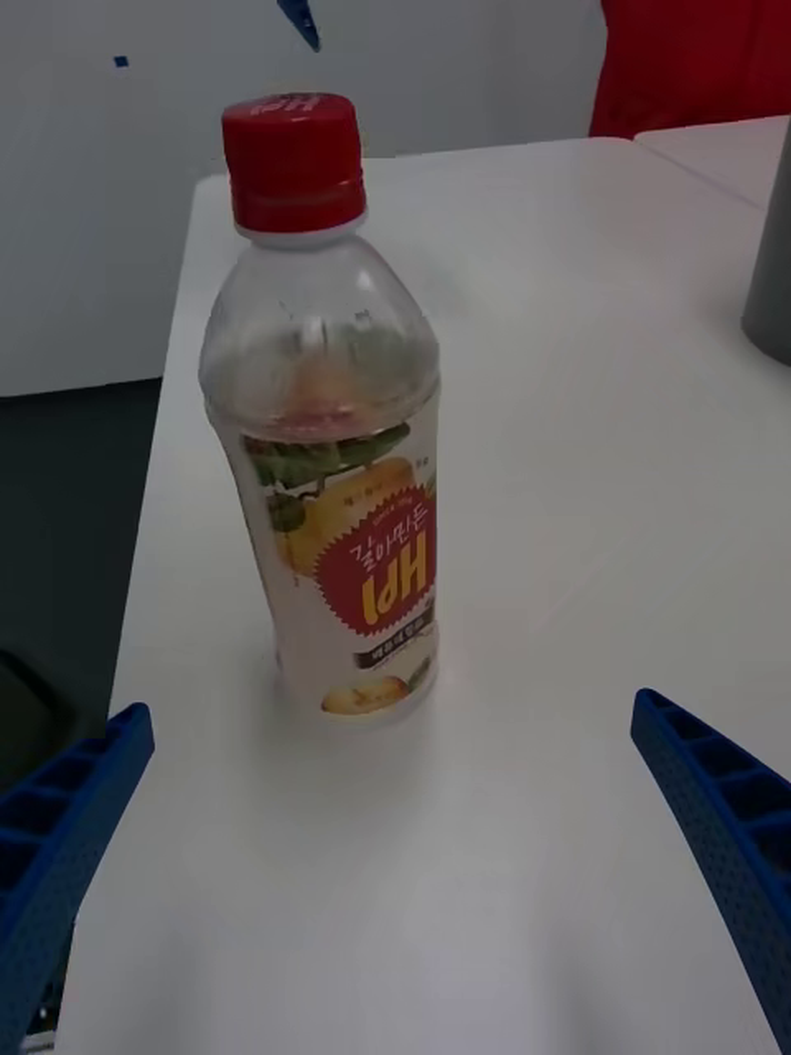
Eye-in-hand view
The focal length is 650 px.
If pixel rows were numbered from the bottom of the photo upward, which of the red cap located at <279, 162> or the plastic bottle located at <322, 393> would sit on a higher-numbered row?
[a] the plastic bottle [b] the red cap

b

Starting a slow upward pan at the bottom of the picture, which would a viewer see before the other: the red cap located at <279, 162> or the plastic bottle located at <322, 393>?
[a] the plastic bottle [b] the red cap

a

